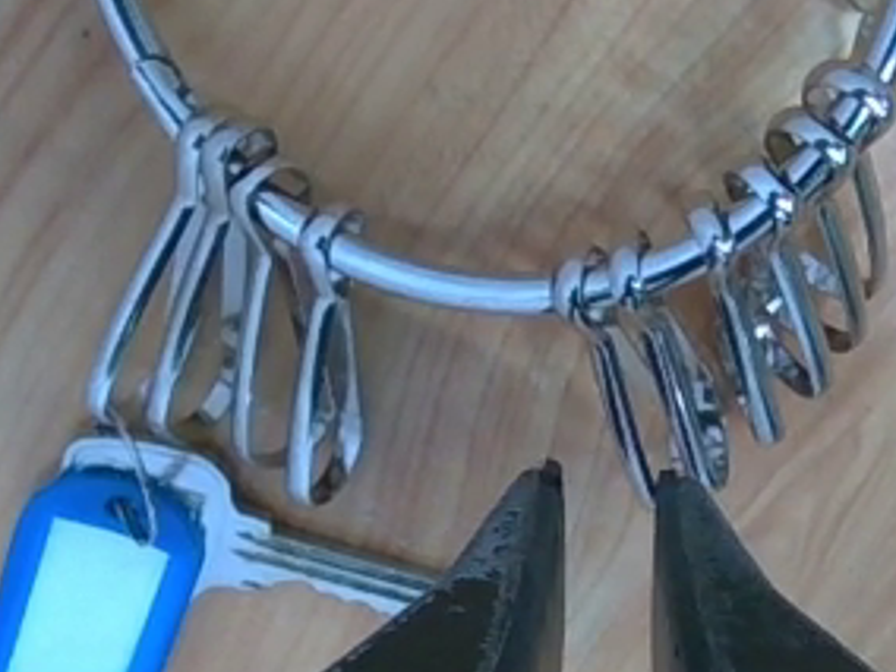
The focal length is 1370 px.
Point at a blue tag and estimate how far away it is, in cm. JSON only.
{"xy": [99, 572], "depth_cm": 16.5}
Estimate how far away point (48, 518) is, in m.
0.16
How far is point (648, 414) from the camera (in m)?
0.16
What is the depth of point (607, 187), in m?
0.15
